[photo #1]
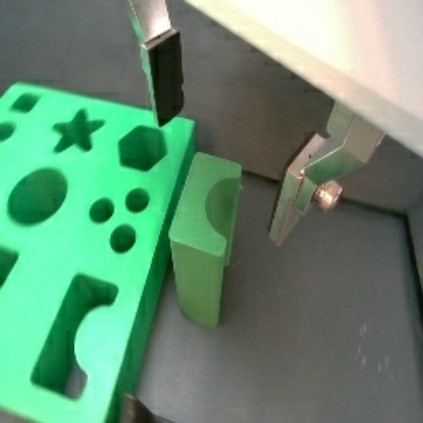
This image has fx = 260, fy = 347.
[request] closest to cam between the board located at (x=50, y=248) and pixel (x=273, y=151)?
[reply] The board located at (x=50, y=248) is closer.
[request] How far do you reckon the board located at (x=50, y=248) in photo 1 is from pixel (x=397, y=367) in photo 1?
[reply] The distance is about 30.2 centimeters.
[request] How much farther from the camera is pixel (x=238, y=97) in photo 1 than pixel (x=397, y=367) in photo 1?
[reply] 7.7 centimeters behind.
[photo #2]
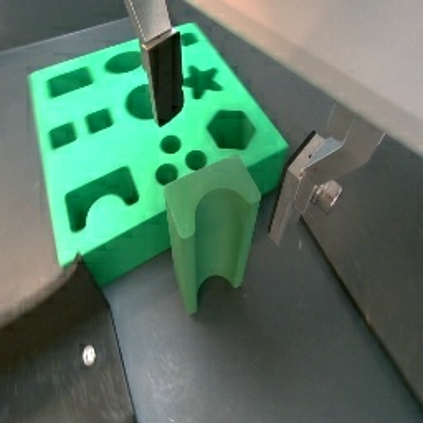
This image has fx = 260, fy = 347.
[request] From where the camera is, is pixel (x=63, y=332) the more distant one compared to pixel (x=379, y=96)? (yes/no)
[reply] yes
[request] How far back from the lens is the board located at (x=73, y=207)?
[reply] Approximately 24.7 centimeters.
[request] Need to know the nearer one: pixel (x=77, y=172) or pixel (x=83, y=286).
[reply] Looks like pixel (x=83, y=286).
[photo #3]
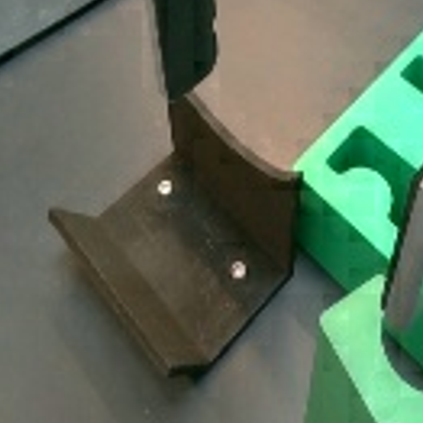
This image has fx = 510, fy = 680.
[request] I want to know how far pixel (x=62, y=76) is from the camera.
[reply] Looks like 44.9 centimeters.
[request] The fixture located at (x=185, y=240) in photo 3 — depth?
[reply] Depth: 34.7 centimeters.
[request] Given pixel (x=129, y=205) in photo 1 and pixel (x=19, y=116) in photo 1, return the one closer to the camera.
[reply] The closer one is pixel (x=129, y=205) in photo 1.
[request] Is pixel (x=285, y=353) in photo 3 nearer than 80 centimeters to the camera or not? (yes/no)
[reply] yes
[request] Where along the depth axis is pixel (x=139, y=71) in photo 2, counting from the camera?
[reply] Estimated at 32.3 centimeters.
